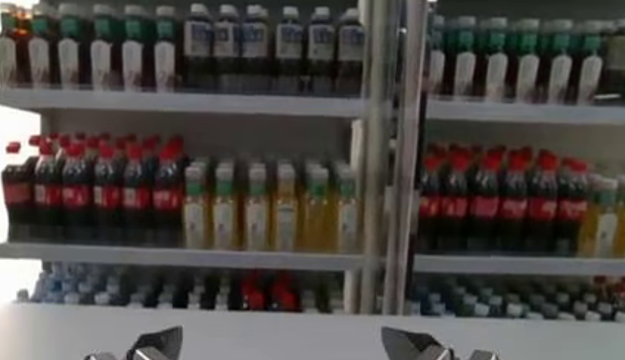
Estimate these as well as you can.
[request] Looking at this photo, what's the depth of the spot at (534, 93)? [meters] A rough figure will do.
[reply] 1.22 m
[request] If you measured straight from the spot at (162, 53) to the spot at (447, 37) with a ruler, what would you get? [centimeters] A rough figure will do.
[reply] 66 cm
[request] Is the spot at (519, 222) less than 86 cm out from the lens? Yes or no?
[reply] no
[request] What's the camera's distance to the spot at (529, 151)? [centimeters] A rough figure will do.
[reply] 138 cm
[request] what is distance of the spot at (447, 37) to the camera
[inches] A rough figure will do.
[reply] 47 in
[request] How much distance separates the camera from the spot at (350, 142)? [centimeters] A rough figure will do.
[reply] 150 cm
